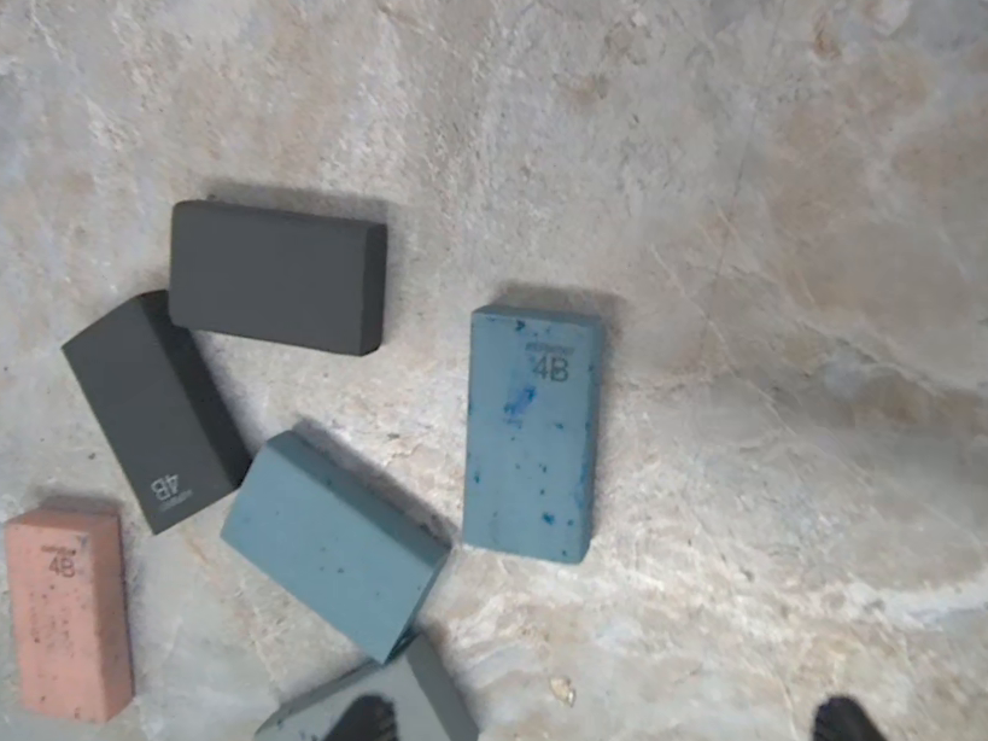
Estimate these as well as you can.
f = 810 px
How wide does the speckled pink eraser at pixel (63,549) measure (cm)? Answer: roughly 2.5 centimetres
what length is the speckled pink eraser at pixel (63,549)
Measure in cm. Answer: roughly 4.6 centimetres
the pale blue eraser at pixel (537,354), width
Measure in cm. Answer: roughly 2.5 centimetres
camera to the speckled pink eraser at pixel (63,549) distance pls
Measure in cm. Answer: roughly 18.4 centimetres
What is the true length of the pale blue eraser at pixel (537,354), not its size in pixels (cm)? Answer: roughly 4.5 centimetres
